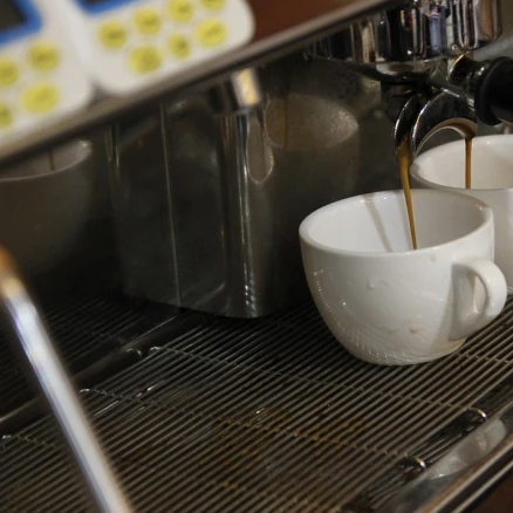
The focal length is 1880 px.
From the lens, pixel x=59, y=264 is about 0.793 metres away.
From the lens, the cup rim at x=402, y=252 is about 0.735 metres away.
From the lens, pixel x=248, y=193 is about 0.791 metres away.
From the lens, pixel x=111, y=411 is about 0.760 metres away.
